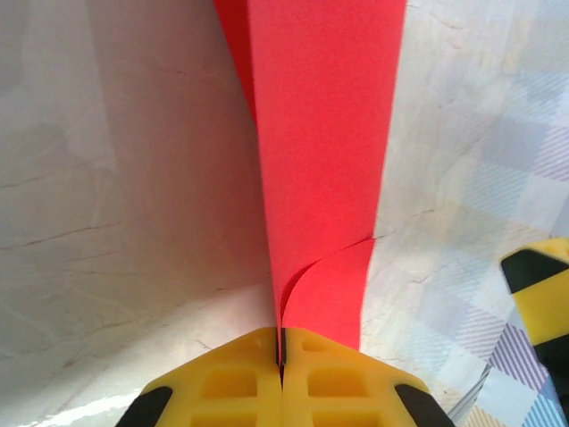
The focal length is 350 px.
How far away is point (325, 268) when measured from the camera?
0.138 meters

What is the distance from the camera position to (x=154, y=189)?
0.253ft

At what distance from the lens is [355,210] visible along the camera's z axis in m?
0.138

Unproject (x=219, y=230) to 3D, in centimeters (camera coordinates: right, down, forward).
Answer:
(-1.7, 0.4, 9.4)

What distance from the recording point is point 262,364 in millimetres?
70

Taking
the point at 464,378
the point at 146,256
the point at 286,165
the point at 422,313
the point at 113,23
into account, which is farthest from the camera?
the point at 464,378

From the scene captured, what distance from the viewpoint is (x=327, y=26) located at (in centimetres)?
9.7

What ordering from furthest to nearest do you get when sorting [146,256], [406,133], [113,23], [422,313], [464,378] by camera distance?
[464,378]
[422,313]
[406,133]
[146,256]
[113,23]

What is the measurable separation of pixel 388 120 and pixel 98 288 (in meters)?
0.110

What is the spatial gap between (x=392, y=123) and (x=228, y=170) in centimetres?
7.4

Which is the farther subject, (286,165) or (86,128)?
(286,165)

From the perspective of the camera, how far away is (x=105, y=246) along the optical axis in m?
0.074

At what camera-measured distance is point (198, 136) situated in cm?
8.0

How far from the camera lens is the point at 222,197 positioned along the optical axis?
91 millimetres

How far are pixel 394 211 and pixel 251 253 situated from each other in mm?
81

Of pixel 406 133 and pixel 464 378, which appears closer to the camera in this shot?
pixel 406 133

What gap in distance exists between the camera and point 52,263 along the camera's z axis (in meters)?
0.068

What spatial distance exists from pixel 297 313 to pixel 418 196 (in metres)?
0.085

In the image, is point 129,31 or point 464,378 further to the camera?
point 464,378

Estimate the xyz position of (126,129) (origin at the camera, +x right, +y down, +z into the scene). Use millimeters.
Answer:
(-31, -17, 68)

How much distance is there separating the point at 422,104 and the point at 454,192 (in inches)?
3.09

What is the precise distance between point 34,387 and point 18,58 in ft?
0.217

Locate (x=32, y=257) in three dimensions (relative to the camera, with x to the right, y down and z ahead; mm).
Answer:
(-48, 8, 65)
